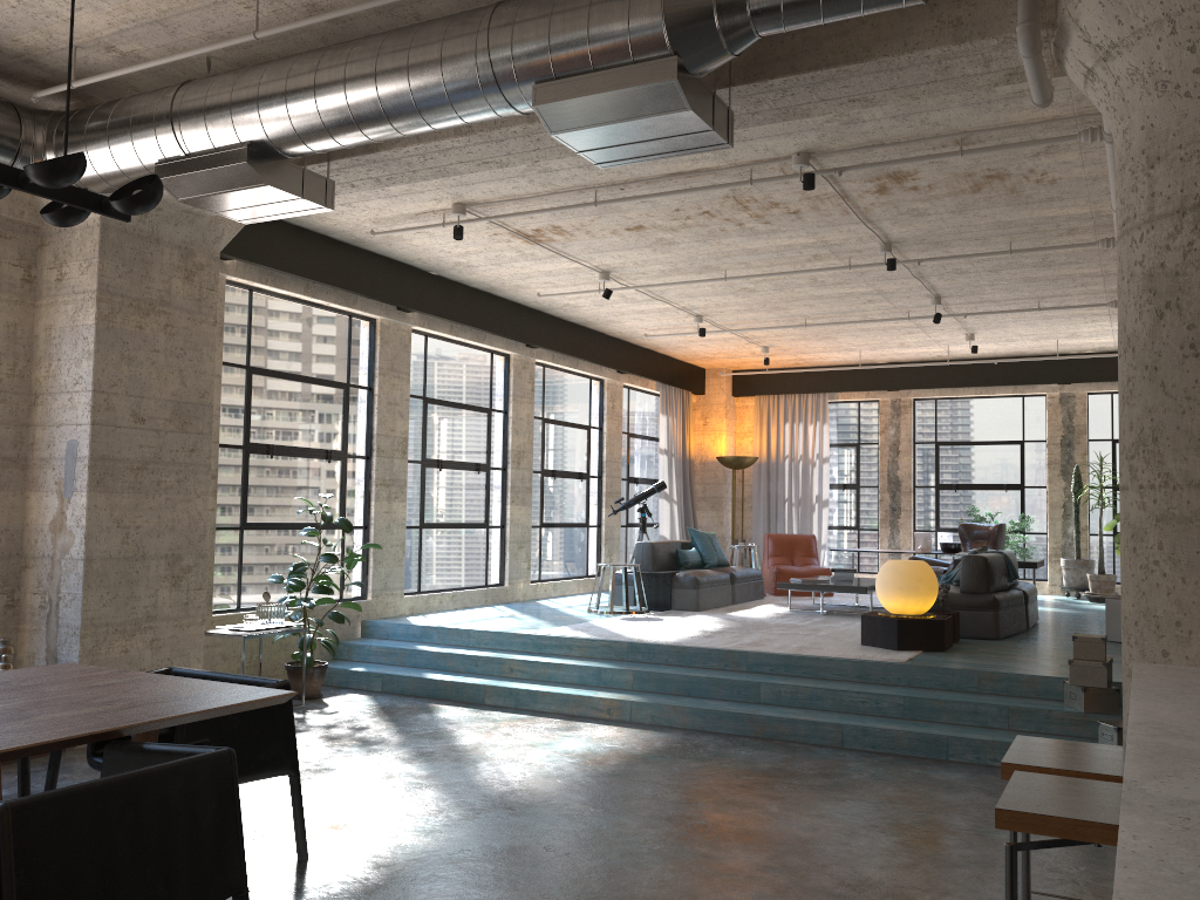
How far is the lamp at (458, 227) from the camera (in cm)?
761.1
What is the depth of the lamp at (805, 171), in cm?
640.2
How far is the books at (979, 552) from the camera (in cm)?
1066.9
